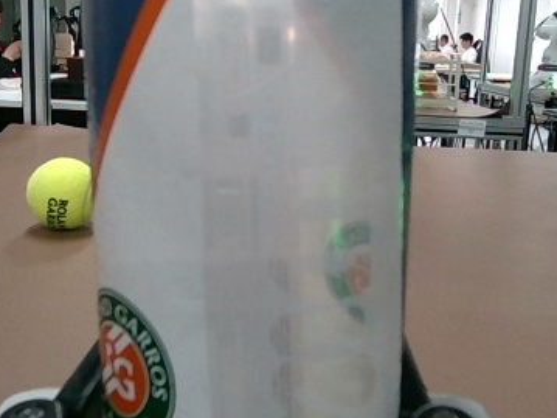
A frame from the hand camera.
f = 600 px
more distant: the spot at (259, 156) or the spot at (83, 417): the spot at (83, 417)
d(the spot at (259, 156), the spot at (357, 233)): 0.9 inches
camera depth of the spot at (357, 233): 4.3 inches
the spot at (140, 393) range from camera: 4.5 inches
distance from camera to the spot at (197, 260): 4.2 inches
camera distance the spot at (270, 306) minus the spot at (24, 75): -41.6 inches
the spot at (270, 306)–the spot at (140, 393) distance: 1.2 inches
